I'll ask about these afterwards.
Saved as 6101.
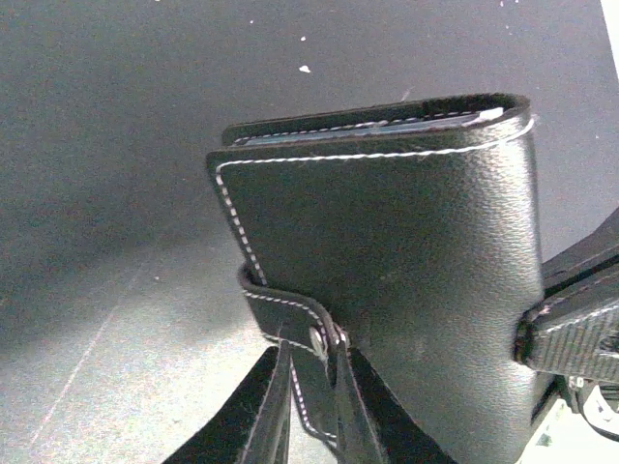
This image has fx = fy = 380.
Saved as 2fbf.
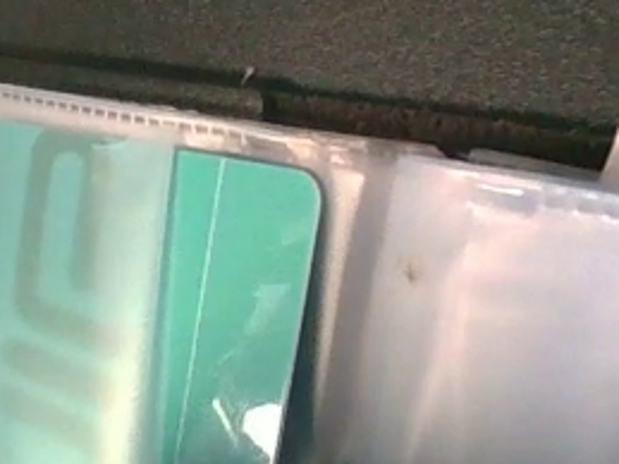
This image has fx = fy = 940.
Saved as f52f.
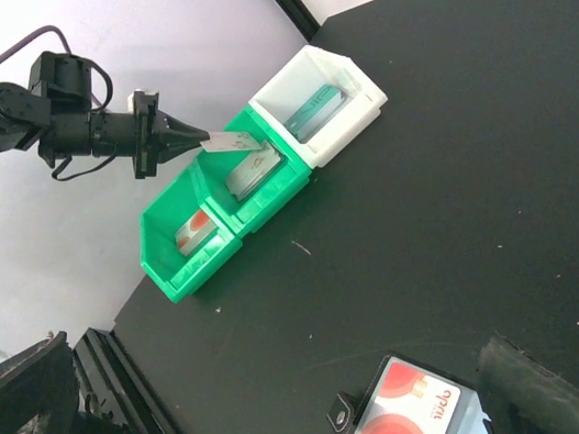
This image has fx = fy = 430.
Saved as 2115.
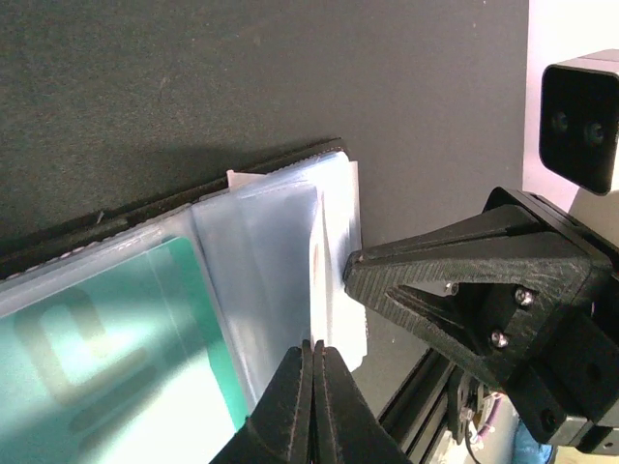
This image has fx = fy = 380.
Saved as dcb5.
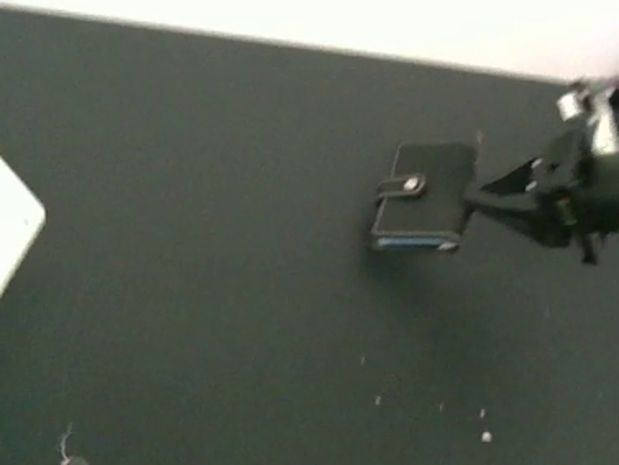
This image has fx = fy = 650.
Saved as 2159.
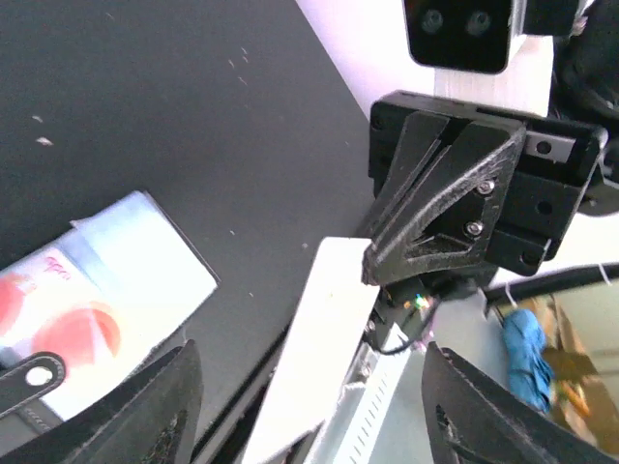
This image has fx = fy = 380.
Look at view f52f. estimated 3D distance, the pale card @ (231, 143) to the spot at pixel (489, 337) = 41.8 cm
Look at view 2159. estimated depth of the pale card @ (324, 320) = 12.6 cm
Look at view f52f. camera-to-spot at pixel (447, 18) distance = 57.0 cm
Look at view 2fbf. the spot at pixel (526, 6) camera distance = 8.6 cm
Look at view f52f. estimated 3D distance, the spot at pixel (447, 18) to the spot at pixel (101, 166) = 53.7 cm
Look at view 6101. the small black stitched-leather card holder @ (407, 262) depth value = 7.6 cm
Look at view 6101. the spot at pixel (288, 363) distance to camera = 8.7 cm
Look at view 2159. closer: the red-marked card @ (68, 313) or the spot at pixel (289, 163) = The red-marked card @ (68, 313)
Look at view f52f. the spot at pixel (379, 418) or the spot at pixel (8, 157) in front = The spot at pixel (379, 418)
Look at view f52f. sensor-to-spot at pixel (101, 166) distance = 64.8 cm
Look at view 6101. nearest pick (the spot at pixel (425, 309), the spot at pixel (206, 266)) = The spot at pixel (425, 309)
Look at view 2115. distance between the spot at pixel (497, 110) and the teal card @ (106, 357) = 41.8 cm
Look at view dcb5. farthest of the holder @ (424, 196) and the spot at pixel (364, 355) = The holder @ (424, 196)
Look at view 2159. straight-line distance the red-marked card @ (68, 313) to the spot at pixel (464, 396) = 23.6 cm
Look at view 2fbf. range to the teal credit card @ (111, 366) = 10.3 cm
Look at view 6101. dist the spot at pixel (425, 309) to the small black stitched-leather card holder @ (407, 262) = 1.2 cm
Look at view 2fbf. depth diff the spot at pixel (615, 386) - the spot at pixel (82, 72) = -3.4 cm
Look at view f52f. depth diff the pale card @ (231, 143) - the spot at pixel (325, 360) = 22.9 cm
